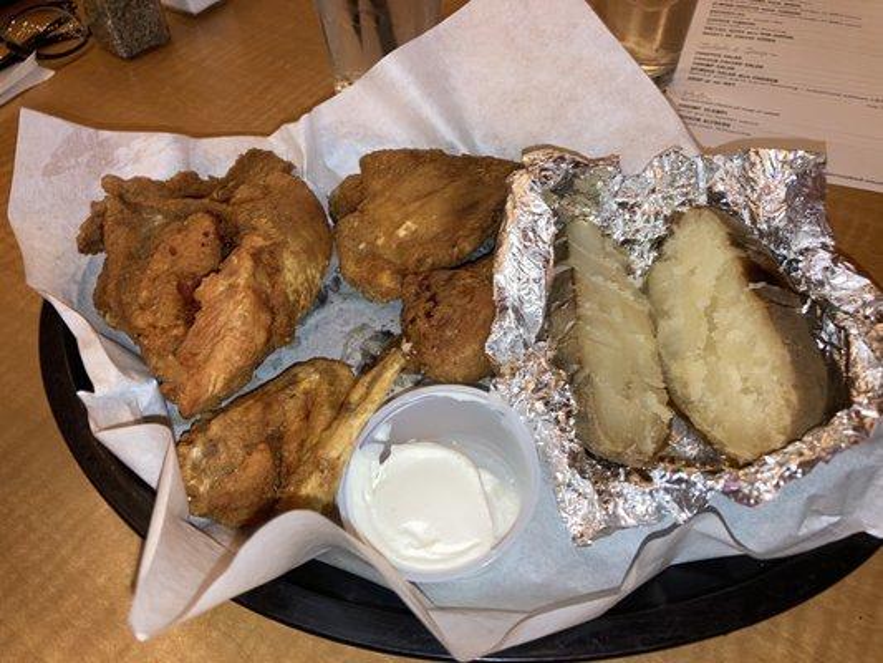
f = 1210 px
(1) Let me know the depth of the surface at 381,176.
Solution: Approx. 0.515m.
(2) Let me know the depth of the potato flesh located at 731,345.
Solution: Approx. 0.439m.
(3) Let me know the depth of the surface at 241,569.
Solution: Approx. 0.389m.
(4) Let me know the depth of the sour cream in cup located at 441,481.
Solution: Approx. 0.444m.
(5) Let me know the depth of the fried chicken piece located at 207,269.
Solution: Approx. 0.476m.
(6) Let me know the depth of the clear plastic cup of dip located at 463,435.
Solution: Approx. 0.470m.
